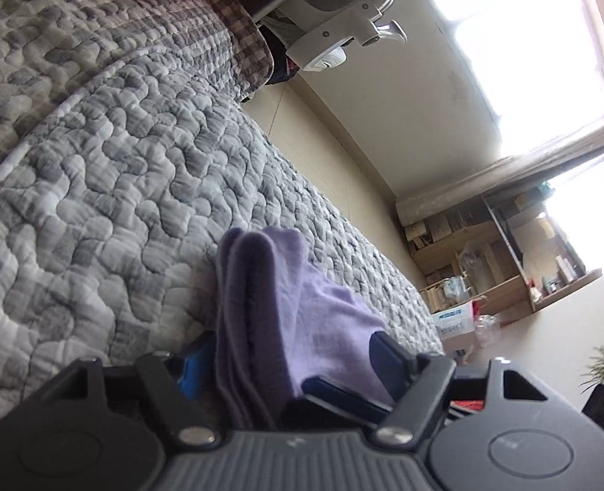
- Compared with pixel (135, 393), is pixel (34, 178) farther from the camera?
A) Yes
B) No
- A
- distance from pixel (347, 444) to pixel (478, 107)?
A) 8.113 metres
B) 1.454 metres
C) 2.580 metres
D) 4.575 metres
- C
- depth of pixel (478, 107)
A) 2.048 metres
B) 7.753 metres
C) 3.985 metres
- A
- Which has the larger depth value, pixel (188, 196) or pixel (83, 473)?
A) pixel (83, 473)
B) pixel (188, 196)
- B
